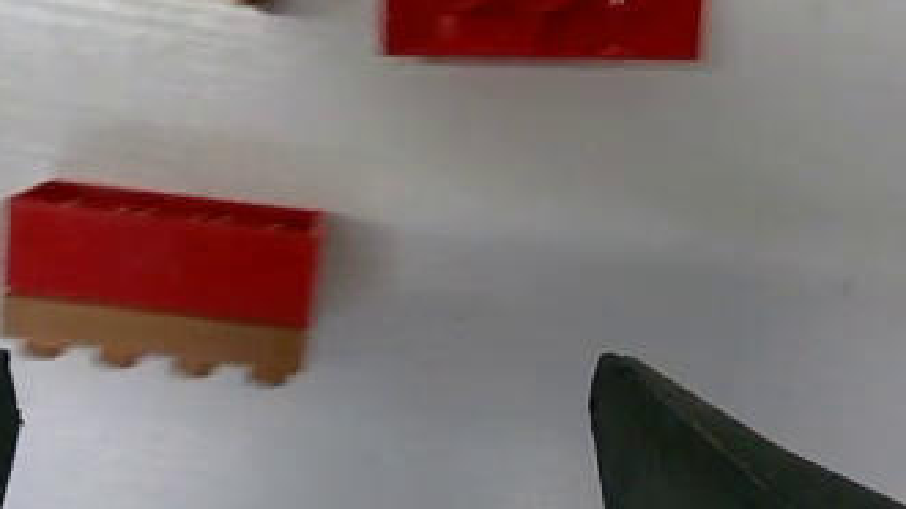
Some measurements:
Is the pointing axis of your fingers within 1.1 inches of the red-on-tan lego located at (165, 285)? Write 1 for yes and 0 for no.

0

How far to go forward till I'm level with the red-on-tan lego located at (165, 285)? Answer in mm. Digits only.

53

